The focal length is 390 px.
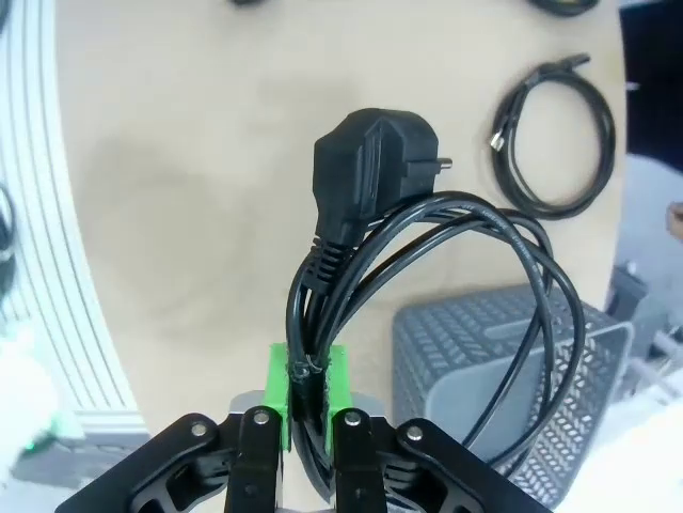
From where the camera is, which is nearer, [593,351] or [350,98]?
[350,98]

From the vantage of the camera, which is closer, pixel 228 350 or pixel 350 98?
pixel 350 98

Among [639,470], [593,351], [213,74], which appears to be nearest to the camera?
[213,74]

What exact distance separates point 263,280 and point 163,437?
26.5 cm

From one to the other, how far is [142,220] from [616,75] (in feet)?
1.718

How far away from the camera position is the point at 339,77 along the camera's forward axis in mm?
297

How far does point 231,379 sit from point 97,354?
0.280 m

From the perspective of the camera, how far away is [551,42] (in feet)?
1.006

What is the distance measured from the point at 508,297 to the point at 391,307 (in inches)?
4.80

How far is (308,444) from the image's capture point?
0.136 meters

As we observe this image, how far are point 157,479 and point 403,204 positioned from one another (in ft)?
0.334

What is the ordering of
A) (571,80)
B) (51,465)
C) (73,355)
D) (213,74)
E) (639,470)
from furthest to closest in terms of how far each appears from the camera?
(51,465), (639,470), (73,355), (571,80), (213,74)

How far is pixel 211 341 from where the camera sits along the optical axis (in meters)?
0.362

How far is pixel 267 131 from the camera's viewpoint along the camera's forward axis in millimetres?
304

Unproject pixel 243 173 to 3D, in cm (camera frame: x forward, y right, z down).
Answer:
(31.3, -8.2, -7.6)

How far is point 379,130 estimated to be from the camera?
107mm

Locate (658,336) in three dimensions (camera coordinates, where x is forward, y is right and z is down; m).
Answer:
(1.358, 1.485, 0.333)

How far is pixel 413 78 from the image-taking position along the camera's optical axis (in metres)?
0.305

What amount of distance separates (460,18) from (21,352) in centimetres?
73.7

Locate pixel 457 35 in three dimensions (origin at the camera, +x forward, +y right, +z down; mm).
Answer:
(296, 104, -205)

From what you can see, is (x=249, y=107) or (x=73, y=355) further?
(x=73, y=355)

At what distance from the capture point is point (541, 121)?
0.335 metres

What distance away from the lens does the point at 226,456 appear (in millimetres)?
89
